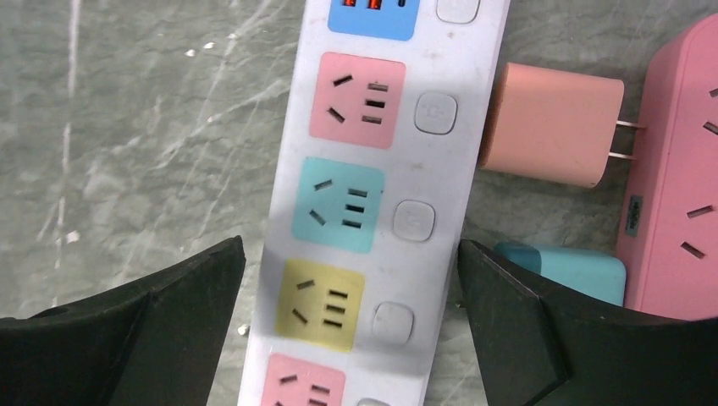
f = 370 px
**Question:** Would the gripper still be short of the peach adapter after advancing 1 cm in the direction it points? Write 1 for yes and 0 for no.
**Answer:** 1

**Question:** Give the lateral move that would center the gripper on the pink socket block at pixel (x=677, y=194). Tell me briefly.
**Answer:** Something like 11.3 cm to the right.

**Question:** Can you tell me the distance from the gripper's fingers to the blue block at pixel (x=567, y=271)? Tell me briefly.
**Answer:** The fingertips are 8.4 cm from the blue block at pixel (x=567, y=271).

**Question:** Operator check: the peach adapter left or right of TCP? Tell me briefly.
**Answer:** That's right.

